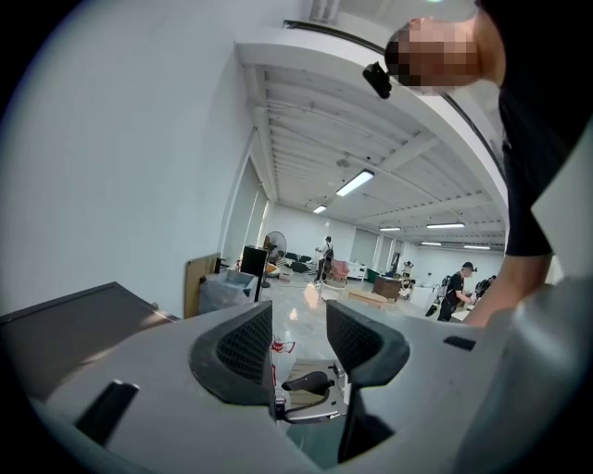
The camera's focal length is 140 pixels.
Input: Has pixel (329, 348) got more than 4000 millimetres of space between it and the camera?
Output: No
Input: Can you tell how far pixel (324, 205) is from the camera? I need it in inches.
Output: In this image, the depth of pixel (324, 205) is roughly 180.6 inches.
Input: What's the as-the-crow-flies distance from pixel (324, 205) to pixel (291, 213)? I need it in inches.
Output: Pixel (324, 205) and pixel (291, 213) sit about 58.2 inches from each other.
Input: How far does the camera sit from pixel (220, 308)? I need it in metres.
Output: The camera is separated from pixel (220, 308) by 1.198 metres.
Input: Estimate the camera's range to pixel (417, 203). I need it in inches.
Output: Looking through the camera, pixel (417, 203) is about 113.6 inches away.
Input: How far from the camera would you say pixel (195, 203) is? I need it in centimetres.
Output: Along the camera's viewing axis, pixel (195, 203) is 93.3 centimetres out.
